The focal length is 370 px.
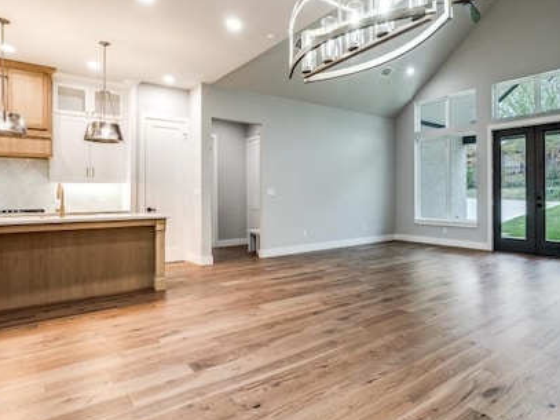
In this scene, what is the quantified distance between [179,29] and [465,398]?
15.3ft

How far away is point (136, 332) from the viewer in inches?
135

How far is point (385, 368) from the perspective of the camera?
2429mm

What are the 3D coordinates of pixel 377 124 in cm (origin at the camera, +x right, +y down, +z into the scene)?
(241, -207, 867)

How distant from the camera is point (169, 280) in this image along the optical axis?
216 inches

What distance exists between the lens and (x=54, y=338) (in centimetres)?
341

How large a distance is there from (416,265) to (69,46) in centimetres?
577

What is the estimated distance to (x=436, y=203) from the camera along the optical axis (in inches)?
320

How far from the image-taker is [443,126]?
7855mm

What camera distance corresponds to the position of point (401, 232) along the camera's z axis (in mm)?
8897

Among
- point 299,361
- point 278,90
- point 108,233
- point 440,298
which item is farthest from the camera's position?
point 278,90

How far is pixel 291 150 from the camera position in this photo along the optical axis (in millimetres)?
7447

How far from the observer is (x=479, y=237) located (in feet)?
23.2

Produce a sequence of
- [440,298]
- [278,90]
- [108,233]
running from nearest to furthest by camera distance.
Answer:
1. [440,298]
2. [108,233]
3. [278,90]

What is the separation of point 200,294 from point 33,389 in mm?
2185

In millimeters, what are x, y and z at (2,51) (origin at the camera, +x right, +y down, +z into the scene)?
(-3593, -2102, 5526)

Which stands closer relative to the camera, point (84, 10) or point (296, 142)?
point (84, 10)

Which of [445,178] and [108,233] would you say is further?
[445,178]

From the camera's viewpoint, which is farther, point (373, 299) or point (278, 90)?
point (278, 90)

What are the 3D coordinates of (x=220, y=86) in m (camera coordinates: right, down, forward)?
(-0.97, -2.17, 6.71)

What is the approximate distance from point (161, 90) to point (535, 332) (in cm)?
653

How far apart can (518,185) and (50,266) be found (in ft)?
24.1

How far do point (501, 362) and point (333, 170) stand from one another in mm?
5986
